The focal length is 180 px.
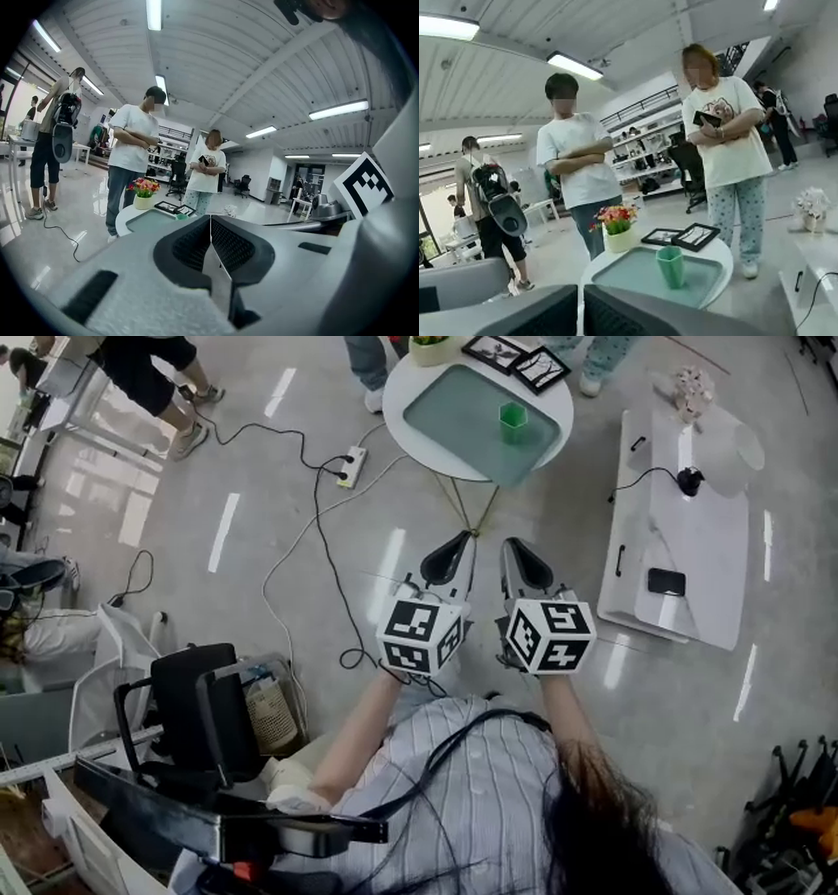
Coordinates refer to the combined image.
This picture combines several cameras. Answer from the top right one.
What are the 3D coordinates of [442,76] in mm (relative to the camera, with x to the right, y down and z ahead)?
(-2163, -1307, 1347)

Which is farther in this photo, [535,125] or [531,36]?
[535,125]

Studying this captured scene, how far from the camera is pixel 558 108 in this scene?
101.5cm

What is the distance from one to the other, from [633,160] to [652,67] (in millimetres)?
2147

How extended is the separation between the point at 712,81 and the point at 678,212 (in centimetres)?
201.1

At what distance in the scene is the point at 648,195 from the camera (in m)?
3.876

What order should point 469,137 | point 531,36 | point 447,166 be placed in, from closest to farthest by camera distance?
point 469,137
point 531,36
point 447,166

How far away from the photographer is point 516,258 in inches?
55.03

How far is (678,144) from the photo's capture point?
2374 millimetres

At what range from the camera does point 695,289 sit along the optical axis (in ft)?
1.200

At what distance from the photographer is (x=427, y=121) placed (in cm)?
173.0

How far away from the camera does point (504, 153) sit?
4.025 m

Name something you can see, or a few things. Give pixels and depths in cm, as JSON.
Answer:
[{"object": "cup", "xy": [671, 266], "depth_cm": 37.5}]

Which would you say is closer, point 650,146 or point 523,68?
point 523,68

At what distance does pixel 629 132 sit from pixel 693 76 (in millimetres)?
3006

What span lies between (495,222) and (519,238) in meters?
0.321

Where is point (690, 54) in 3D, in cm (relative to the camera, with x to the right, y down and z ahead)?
(37.7, -64.8, 97.3)

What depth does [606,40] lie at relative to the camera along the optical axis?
2.486 m
